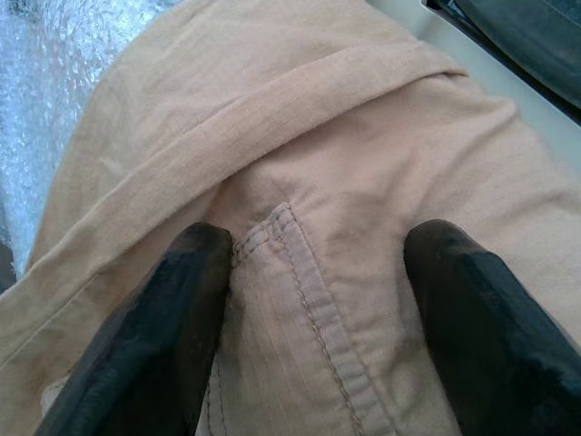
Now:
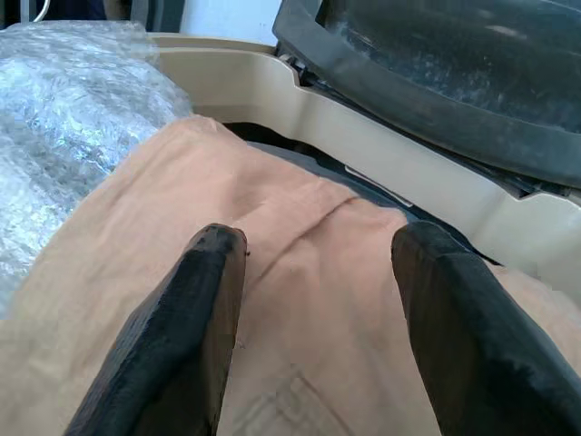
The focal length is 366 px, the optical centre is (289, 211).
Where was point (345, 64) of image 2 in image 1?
out of view
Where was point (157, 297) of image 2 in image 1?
on the gripper
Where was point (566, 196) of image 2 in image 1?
out of view
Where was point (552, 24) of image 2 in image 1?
out of view
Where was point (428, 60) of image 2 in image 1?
out of view
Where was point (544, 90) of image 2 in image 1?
out of view
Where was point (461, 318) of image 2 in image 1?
on the gripper
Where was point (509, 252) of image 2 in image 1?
out of view
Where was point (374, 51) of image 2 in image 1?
out of view
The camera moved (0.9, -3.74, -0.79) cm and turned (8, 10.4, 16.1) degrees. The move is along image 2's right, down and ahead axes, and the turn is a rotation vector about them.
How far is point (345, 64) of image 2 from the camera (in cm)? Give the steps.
Same point in image 1: out of view, so can't triangulate
Estimated depth ≈ 44.4 cm
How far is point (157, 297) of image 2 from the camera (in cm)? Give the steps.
Same point in image 1: it moves with the camera, so can't triangulate
Estimated depth ≈ 6.4 cm
